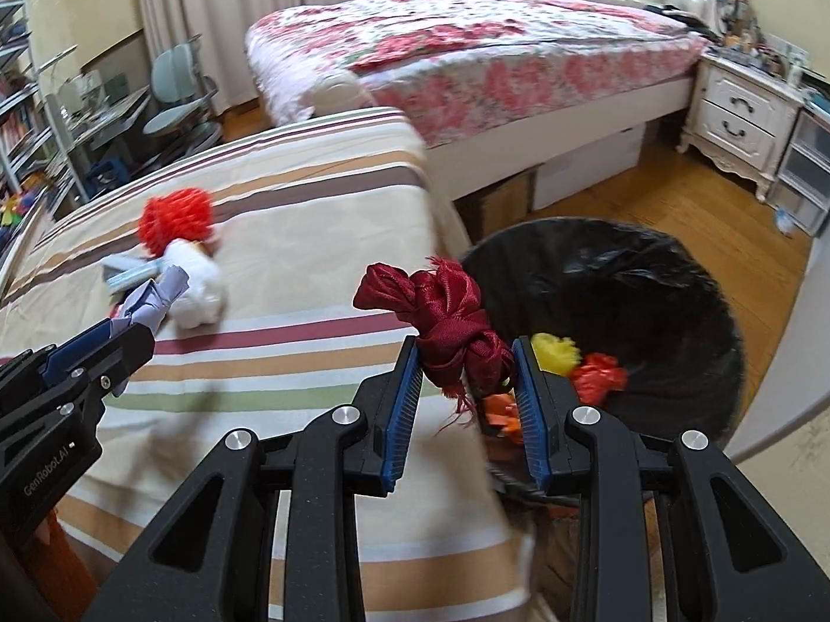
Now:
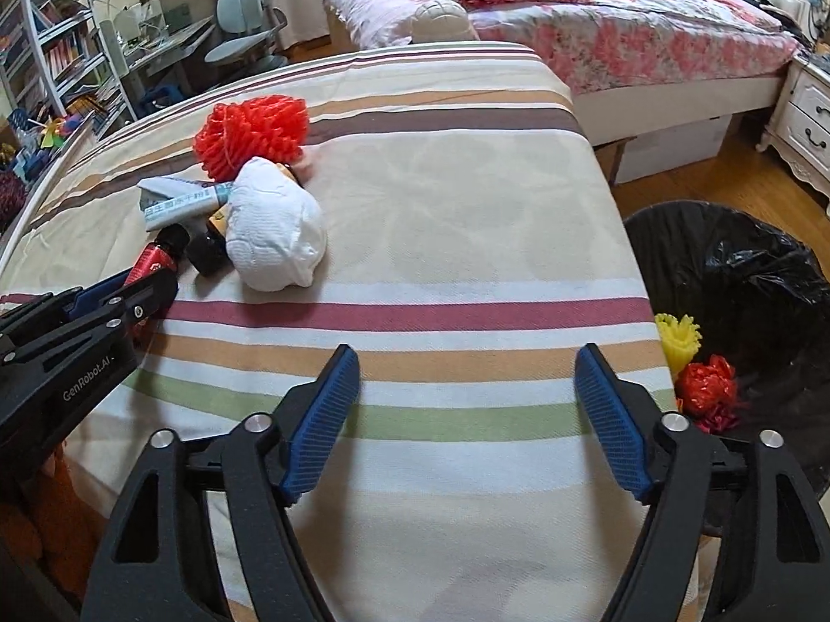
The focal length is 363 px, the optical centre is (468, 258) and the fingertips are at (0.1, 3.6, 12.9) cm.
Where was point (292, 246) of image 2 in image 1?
[198, 297]
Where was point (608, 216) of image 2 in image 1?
[416, 250]
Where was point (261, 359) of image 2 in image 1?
[188, 372]
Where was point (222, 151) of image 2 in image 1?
[156, 234]
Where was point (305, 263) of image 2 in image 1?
[208, 308]
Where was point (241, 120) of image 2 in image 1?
[166, 212]
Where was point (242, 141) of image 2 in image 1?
[168, 227]
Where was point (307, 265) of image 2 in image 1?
[210, 309]
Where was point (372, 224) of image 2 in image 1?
[255, 278]
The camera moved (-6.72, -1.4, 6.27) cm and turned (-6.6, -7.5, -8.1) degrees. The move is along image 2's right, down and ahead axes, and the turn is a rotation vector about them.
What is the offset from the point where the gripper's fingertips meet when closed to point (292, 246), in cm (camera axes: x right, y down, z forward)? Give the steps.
Same point in image 1: (198, 297)
Lens distortion: too large to triangulate
Depth by eye ≈ 12.4 cm
Right of the camera ≈ -6.6 cm
Down from the camera ≈ -0.4 cm
Offset = (right, down, depth) - fingertips = (-6.6, -0.4, 12.4) - (0.1, 3.6, 12.9) = (-6.7, -4.0, -0.5) cm
Is that point where the fingertips would close? no
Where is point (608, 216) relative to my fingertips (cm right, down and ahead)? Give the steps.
Same point in image 1: (416, 250)
Lens distortion: small
Without the rotation = (416, 250) rotated by (6.6, 7.5, 8.1) degrees = (468, 204)
Parallax in x = 468 - 608 = -140 px
Pixels from centre = 468 - 468 = 0 px
Depth = (focal length · move right - pixels from centre · move ahead) / parallax = (363 · (-6.72) - 0 · 6.27) / (-140) = (-2439.36 - 0) / (-140) = -2439.36 / (-140) = 17.4 cm
Right of the camera ≈ 7.1 cm
Down from the camera ≈ -2.1 cm
Offset = (right, down, depth) - fingertips = (7.1, -2.1, 17.4) - (0.1, 3.6, 12.9) = (7.0, -5.7, 4.5) cm
Is that point where the fingertips would close? no
